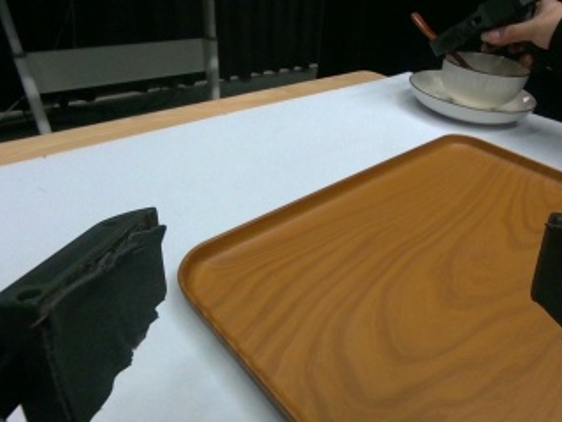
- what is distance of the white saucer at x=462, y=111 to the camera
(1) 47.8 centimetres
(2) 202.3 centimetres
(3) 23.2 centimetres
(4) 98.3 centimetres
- 1
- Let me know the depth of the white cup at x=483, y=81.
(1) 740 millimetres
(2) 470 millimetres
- 2
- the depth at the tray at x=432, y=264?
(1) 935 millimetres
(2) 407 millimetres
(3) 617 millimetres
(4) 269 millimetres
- 4
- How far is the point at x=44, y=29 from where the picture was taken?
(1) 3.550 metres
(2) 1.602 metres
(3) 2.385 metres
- 2
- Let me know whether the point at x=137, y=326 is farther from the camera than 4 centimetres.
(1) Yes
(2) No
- 1
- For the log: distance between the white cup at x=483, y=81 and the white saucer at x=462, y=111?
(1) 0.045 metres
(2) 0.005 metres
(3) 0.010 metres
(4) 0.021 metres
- 1
